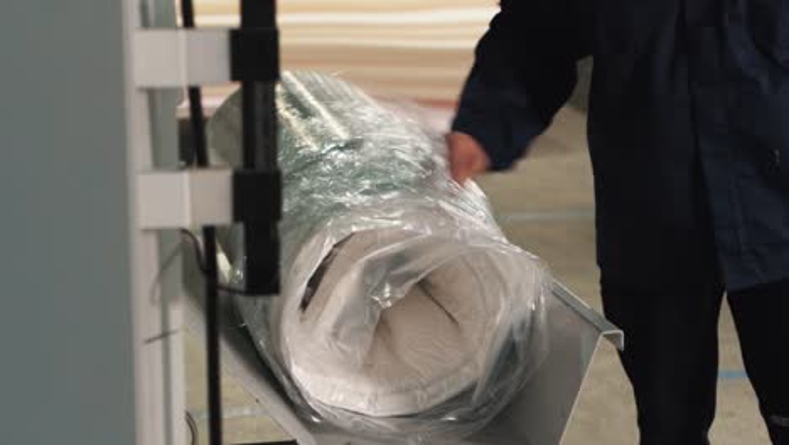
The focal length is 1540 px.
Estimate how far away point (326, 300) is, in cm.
237.7
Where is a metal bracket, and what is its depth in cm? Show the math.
Position in the image: (181, 58)
Edge pixels: (134, 58), (230, 56)
Size in the image = sqrt((230 - 134)^2 + (58 - 56)^2) = 96 px
True size ≈ 11.0 cm
Distance from the camera = focal length * true size / size in the image = 1540 * 11.0 / 96 = 176.5 cm
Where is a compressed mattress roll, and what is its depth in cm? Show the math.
Position in the image: (385, 272)
Edge pixels: (287, 73), (466, 434)
Size in the image = sqrt((466 - 287)^2 + (434 - 73)^2) = 403 px
True size ≈ 63.0 cm
Distance from the camera = focal length * true size / size in the image = 1540 * 63.0 / 403 = 240.7 cm
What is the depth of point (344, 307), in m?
2.393
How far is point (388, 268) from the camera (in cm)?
239.8
